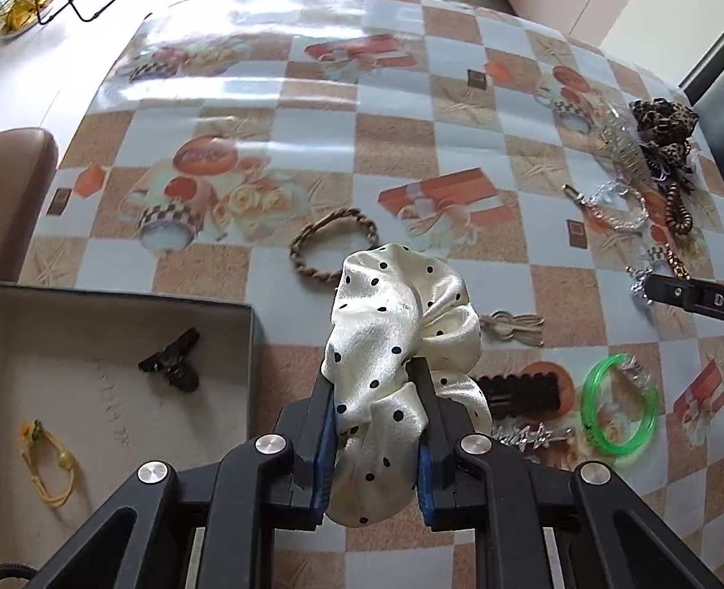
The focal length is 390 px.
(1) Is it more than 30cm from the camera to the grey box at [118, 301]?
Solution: no
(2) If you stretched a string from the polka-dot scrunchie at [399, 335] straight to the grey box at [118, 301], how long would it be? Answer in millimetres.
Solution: about 183mm
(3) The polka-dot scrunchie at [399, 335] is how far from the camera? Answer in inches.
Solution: about 4.3in
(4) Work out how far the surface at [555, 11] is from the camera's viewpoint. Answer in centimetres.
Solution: about 94.3cm
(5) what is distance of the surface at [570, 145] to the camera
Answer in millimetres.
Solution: about 324mm
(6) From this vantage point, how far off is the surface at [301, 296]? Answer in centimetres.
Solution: about 24.8cm
